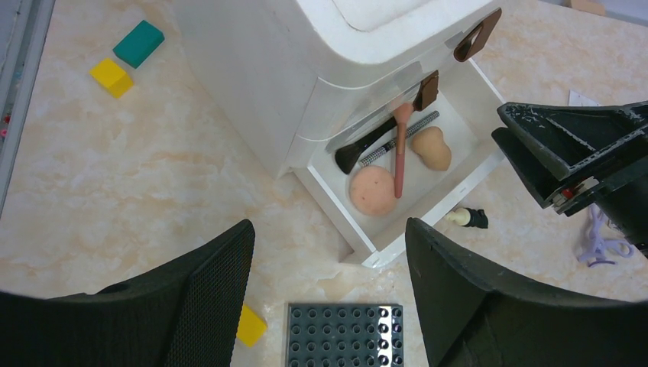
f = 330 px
| the spot at pixel (428,194) z distance from camera (meters) | 0.391 |
| camera-to-spot at pixel (55,129) distance (meters) | 0.330 |
| the spot at pixel (484,141) depth estimate (meters) | 0.431 |
| measured depth of the spot at pixel (319,314) (meters) | 0.347 |
| the spot at pixel (124,51) depth from viewpoint (meters) | 0.351 |
| distant one of the spot at pixel (417,339), the spot at pixel (122,287) | spot at pixel (417,339) |
| distance the spot at pixel (55,129) to the spot at pixel (417,339) (meters) | 0.445 |
